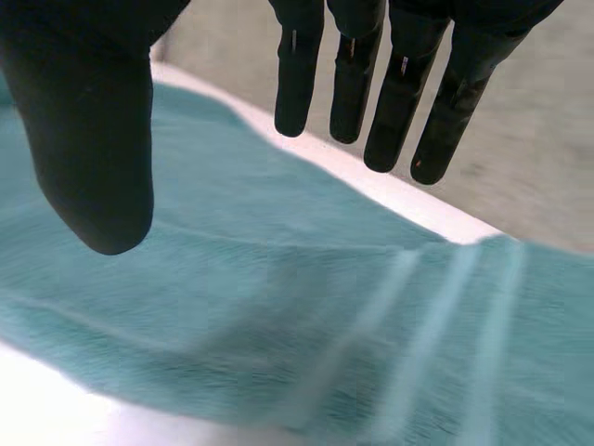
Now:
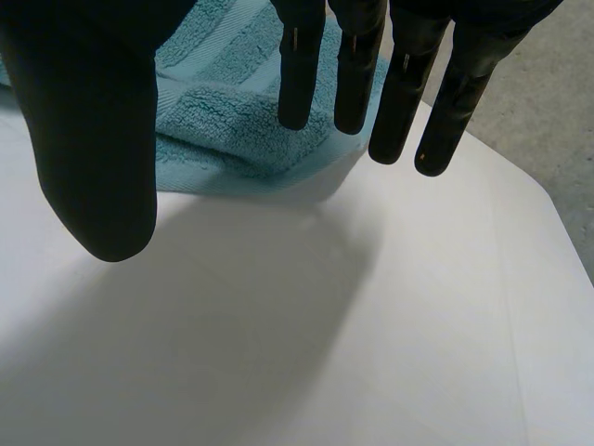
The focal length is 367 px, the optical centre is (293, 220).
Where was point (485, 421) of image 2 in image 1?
out of view
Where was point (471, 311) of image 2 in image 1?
out of view
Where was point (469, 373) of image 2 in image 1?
out of view
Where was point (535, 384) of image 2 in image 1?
out of view
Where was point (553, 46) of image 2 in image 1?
out of view
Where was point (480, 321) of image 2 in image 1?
out of view
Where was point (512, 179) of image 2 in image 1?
out of view
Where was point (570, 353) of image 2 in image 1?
out of view
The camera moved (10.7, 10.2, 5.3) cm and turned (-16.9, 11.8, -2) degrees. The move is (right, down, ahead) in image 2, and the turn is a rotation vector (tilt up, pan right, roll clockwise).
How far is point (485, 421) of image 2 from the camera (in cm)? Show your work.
Same point in image 1: out of view, so can't triangulate
Depth by eye ≈ 16.7 cm
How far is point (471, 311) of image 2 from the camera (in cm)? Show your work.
Same point in image 1: out of view, so can't triangulate
Depth by eye ≈ 22.1 cm
